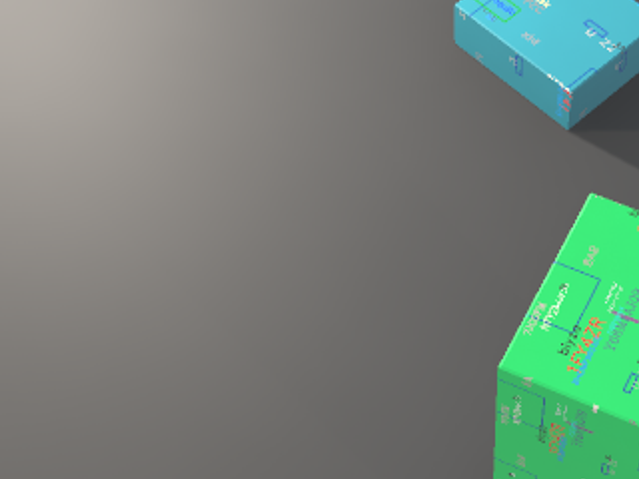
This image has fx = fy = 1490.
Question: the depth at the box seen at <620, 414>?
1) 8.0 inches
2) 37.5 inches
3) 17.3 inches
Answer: 3) 17.3 inches

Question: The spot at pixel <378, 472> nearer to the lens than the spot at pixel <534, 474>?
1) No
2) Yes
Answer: 1) No

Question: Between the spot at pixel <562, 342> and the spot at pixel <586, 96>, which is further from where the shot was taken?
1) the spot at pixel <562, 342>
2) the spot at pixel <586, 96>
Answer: 2) the spot at pixel <586, 96>

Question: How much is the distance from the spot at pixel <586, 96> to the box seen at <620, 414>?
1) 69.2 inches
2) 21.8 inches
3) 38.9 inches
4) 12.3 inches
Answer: 4) 12.3 inches

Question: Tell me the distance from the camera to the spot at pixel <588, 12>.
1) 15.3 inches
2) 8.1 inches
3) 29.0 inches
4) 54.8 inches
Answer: 3) 29.0 inches

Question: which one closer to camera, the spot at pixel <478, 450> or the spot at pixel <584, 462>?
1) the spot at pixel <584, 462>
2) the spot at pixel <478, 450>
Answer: 1) the spot at pixel <584, 462>

